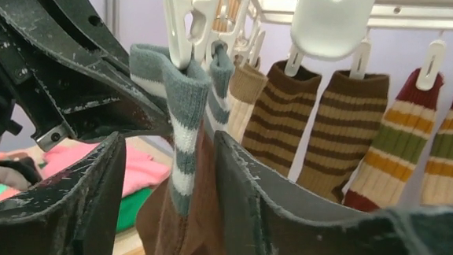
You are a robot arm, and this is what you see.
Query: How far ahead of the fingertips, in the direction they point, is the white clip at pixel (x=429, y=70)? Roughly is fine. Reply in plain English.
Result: Only counting the approach direction, the white clip at pixel (x=429, y=70) is forward of the fingertip plane by 171 mm.
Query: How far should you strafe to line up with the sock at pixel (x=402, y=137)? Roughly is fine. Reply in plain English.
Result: Lining my fingers up with the sock at pixel (x=402, y=137) takes a sideways move of 260 mm to the right.
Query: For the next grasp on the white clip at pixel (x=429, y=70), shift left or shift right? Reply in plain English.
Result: With respect to the fingers, the white clip at pixel (x=429, y=70) is located on the right.
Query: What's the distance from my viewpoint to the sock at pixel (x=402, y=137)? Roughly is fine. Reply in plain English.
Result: The sock at pixel (x=402, y=137) is at a depth of 385 mm.
